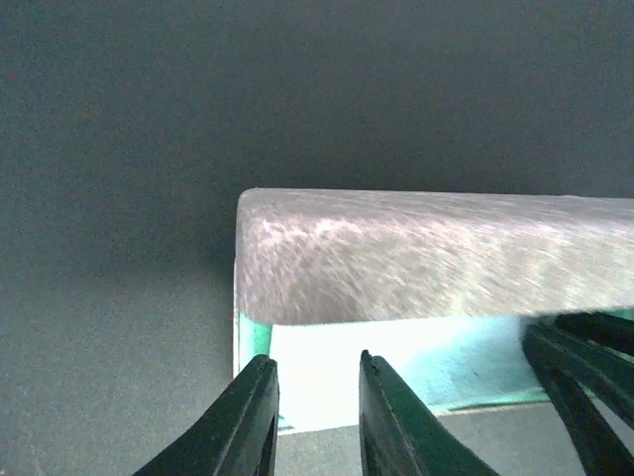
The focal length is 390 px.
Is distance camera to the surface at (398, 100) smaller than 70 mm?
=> no
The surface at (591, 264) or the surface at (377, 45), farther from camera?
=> surface at (377, 45)
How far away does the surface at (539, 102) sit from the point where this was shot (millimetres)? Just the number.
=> 162
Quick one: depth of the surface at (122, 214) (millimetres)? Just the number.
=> 132
